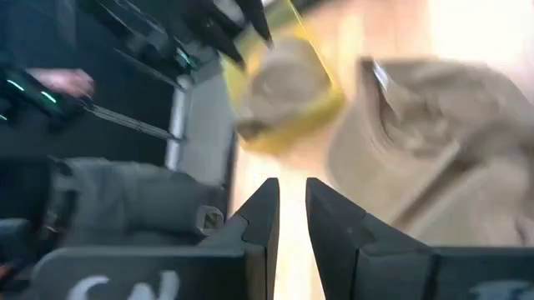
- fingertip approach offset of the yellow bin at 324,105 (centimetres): 30.7
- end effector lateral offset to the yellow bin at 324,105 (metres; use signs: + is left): -0.077
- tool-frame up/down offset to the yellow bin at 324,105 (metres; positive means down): 0.027
